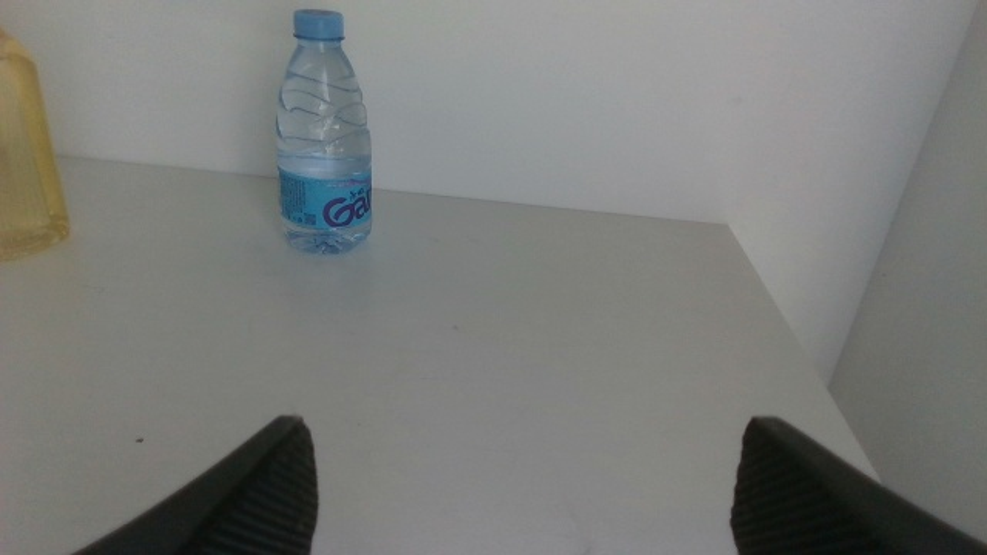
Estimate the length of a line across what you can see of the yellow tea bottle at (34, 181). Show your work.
Physical span: about 12.5 cm
Opposite edges: (34, 65), (34, 250)
Span in pixels = 250 - 65 = 185 px
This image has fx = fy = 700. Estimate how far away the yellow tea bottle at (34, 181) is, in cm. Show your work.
Depth = focal length * physical span / span in pixels = 700 * 12.5 / 185 = 47.3 cm
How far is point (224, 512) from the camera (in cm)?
8.5
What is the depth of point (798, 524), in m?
0.097
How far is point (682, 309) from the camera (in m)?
0.494
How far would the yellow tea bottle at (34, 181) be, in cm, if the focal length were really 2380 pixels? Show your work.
Depth = focal length * physical span / span in pixels = 2380 * 12.5 / 185 = 160.8 cm
